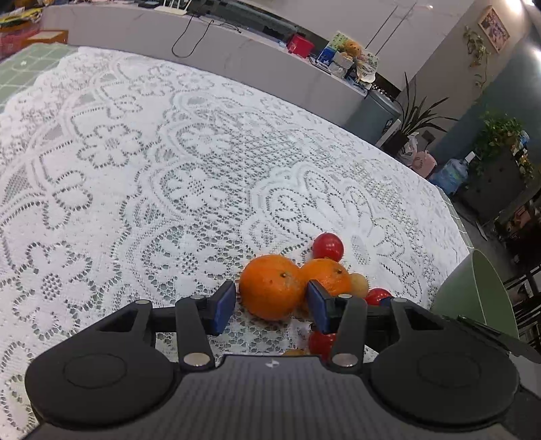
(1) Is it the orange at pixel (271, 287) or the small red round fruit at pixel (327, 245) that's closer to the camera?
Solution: orange
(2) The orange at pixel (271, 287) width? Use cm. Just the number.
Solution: 3.7
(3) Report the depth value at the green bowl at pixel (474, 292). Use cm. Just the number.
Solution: 18.5
